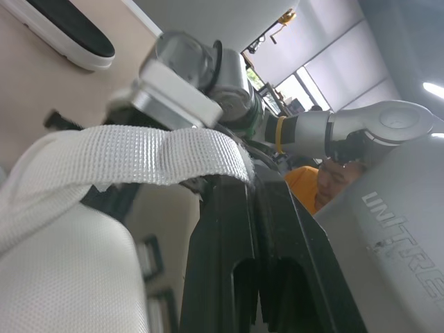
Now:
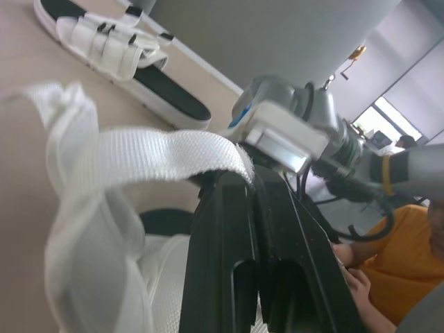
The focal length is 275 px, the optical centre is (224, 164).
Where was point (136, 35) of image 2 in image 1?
out of view
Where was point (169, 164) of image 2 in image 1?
moved
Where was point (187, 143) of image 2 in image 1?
moved
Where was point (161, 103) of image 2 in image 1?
[50, 27]
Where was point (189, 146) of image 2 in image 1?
moved
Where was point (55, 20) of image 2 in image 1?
out of view
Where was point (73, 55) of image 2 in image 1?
out of view
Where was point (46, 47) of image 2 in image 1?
out of view
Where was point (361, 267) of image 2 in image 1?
hidden
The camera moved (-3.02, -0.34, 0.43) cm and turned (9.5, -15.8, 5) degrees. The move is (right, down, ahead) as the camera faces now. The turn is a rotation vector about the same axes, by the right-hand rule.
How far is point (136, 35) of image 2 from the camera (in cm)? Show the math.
In image 1: out of view, so can't triangulate
Depth ≈ 35.7 cm
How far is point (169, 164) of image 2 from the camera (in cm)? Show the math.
In image 1: it moved, so can't triangulate
Depth ≈ 6.7 cm
